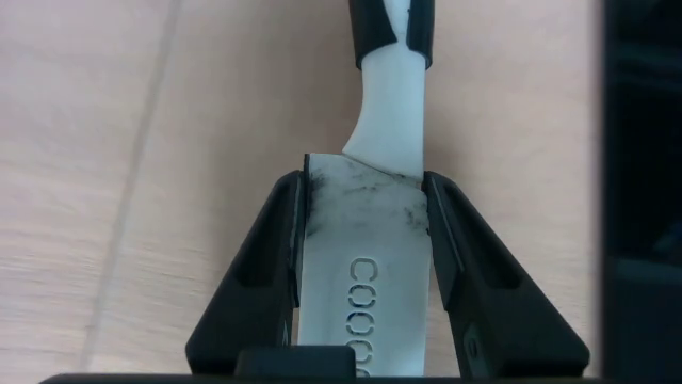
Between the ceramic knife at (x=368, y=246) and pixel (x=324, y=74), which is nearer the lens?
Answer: ceramic knife at (x=368, y=246)
